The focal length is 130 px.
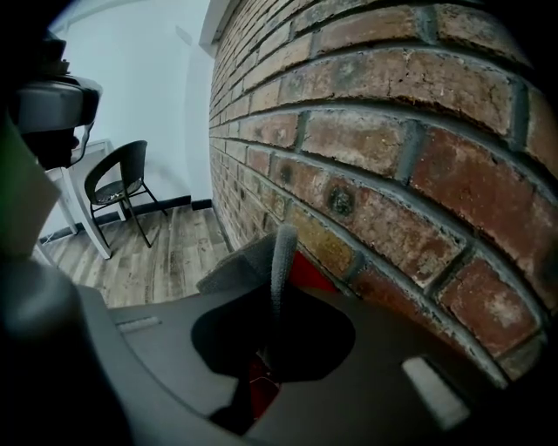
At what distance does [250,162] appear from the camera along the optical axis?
0.923 feet

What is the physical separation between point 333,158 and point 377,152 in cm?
4.3

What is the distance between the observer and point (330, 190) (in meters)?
0.13

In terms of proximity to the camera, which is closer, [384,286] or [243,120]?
[384,286]

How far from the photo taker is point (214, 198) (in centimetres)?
99.3

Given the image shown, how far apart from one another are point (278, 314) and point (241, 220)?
376 millimetres

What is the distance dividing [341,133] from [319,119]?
1.28 inches

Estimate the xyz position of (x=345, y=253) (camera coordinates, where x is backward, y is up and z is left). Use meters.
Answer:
(-0.127, -0.037, -0.070)

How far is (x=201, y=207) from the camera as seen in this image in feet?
3.86

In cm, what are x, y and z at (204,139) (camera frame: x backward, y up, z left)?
(-88.8, 64.2, 60.6)

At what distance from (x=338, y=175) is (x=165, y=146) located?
4.480 feet

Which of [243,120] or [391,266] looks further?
[243,120]

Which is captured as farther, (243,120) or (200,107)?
(200,107)

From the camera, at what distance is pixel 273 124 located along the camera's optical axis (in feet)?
0.60

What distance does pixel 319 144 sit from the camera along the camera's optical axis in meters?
0.12

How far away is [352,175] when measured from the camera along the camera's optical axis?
0.10 m

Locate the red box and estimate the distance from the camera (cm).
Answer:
(308, 268), 13.5 cm

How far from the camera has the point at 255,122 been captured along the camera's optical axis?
0.742ft

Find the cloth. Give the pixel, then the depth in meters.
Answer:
(276, 258), 0.097 meters
